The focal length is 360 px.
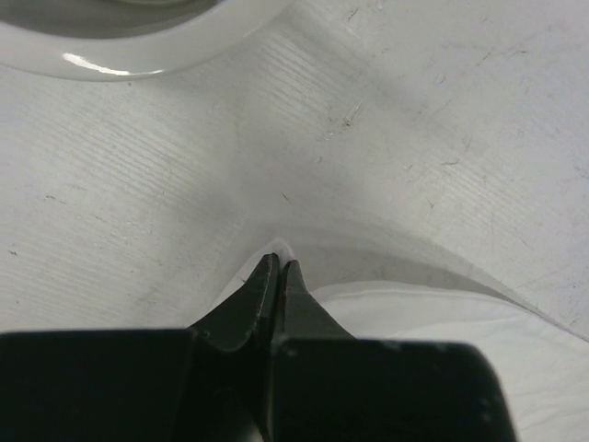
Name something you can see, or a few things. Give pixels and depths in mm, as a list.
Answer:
- thin white hem (414, 304): 224 mm

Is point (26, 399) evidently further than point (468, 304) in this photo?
No

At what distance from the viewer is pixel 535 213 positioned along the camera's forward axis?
0.206 m

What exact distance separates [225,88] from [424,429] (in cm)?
15.3

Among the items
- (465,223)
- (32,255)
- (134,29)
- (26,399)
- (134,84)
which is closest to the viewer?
(26,399)

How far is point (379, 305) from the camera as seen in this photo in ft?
0.720

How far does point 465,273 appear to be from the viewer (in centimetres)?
21.8

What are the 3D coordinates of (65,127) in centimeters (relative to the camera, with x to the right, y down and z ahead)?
(-9.7, -4.2, 15.3)

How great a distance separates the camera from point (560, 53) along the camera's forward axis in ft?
0.555

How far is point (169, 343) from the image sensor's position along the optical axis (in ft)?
0.107

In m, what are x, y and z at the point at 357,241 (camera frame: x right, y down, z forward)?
(0.035, 0.009, 0.197)

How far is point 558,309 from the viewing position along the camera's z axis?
24.4 centimetres

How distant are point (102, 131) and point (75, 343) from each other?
0.147 metres

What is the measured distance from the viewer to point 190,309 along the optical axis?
7.92 inches

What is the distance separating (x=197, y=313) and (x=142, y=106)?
11.2 centimetres

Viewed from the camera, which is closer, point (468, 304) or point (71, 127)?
point (71, 127)

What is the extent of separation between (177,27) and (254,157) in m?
0.096

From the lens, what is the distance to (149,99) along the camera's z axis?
15.3cm
